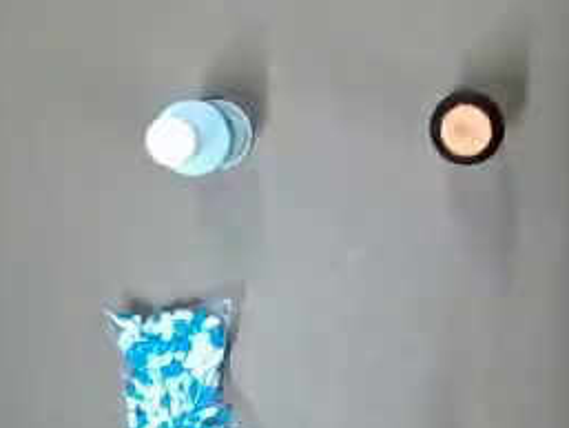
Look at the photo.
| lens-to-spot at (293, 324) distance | 61.0 cm |
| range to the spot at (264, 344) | 61.7 cm |
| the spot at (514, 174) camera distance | 56.2 cm |
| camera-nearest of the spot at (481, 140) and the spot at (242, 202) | The spot at (481, 140) |
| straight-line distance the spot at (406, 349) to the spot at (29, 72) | 32.3 cm |
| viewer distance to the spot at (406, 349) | 59.4 cm |
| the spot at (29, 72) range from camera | 63.1 cm |
